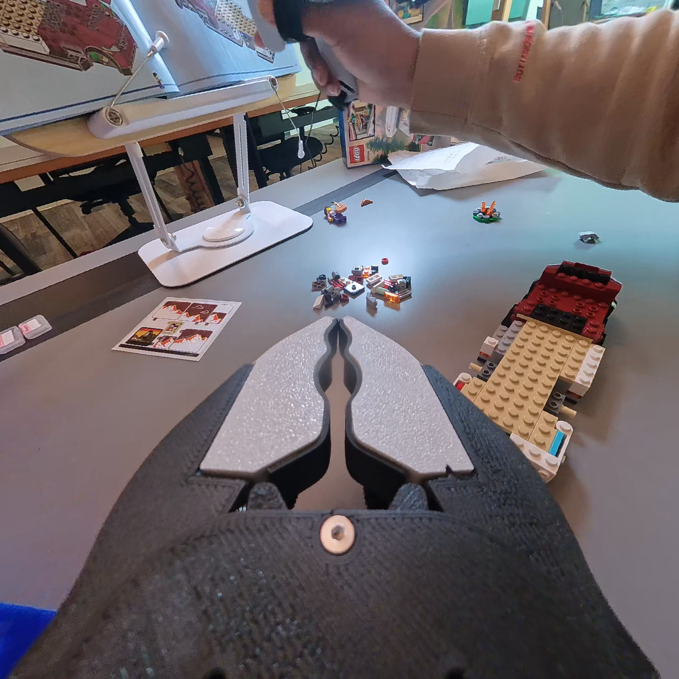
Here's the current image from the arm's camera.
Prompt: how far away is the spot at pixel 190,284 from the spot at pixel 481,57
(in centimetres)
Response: About 36.3 cm, straight-line.

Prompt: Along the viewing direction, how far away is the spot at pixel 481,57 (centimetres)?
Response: It's about 24.6 cm away.

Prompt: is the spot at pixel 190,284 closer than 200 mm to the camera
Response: no

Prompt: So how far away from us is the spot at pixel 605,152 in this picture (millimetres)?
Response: Roughly 247 mm from the viewpoint.

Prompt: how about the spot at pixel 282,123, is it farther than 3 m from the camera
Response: no

